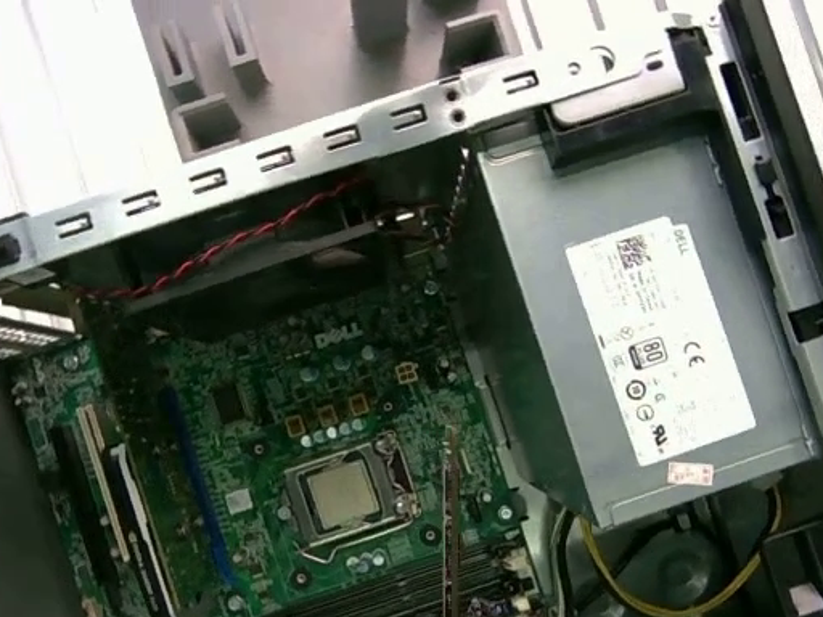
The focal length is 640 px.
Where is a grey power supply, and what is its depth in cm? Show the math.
Pixel: (626, 328)
Endpoints: (575, 171), (685, 500)
Apparent size = sqrt((685 - 575)**2 + (500 - 171)**2) = 347 px
True size ~ 11.7 cm
Depth = focal length * true size / apparent size = 640 * 11.7 / 347 = 21.6 cm
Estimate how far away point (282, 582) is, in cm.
35.1
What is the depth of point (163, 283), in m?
0.210
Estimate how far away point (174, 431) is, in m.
0.335
